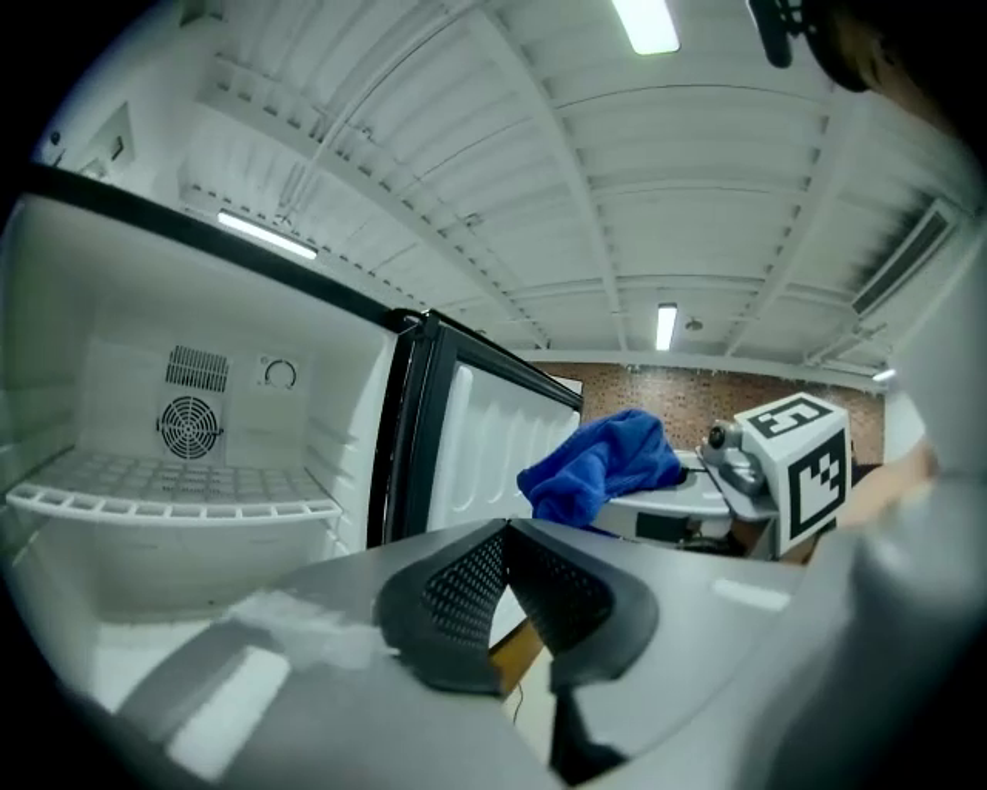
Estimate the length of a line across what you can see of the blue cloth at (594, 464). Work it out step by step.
Real size ≈ 5.0 cm
Opposite edges: (578, 430), (610, 497)
Apparent size = √((610 - 578)² + (497 - 430)²) = 74 px
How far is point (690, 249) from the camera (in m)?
1.539
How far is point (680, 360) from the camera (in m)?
3.117
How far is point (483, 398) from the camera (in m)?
0.268
